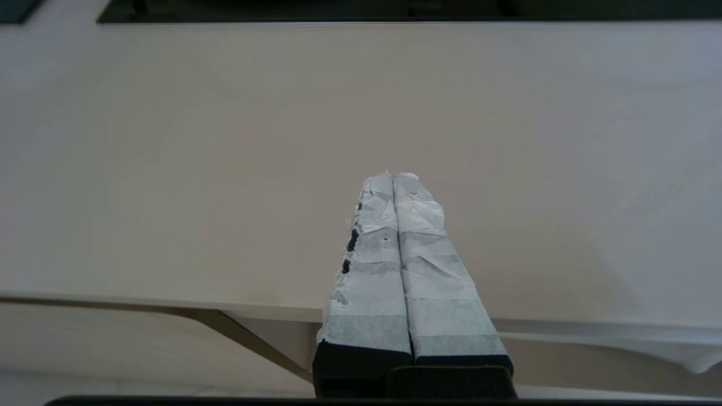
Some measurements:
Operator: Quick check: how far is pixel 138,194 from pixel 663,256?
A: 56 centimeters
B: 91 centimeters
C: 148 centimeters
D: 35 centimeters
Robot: D
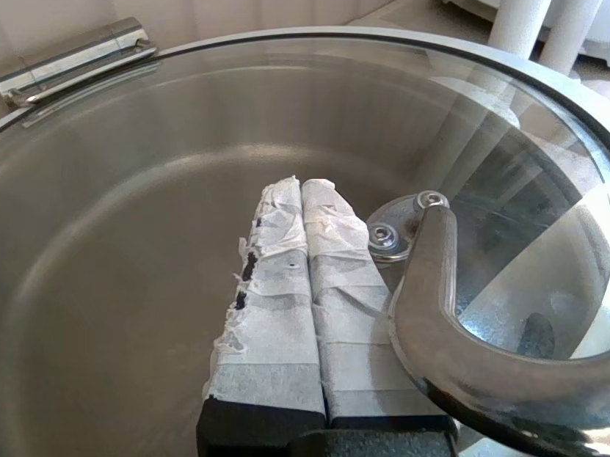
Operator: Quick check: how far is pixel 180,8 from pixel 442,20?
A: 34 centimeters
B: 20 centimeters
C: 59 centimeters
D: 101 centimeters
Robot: A
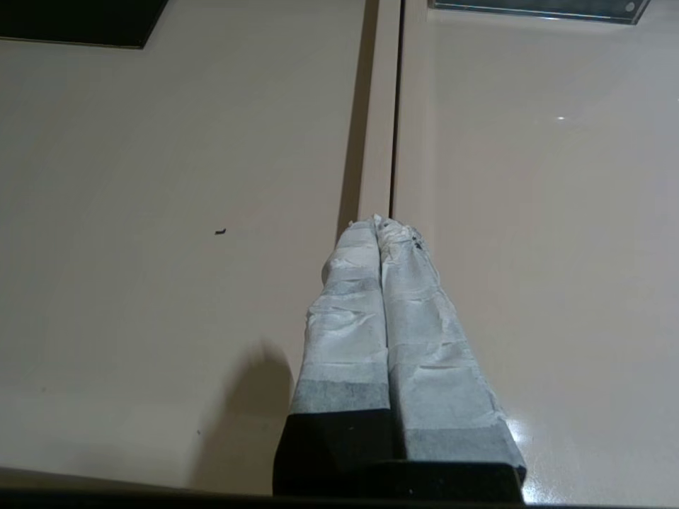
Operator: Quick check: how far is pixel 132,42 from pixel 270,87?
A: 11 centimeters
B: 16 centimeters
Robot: A
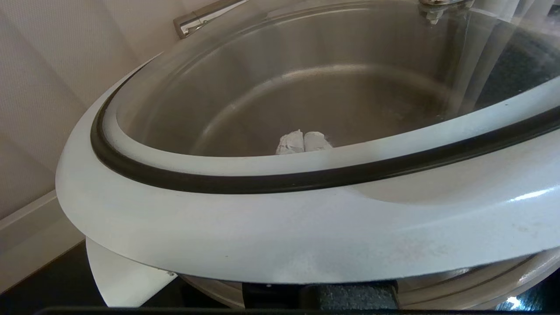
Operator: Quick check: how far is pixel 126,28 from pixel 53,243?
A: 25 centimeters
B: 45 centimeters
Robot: A
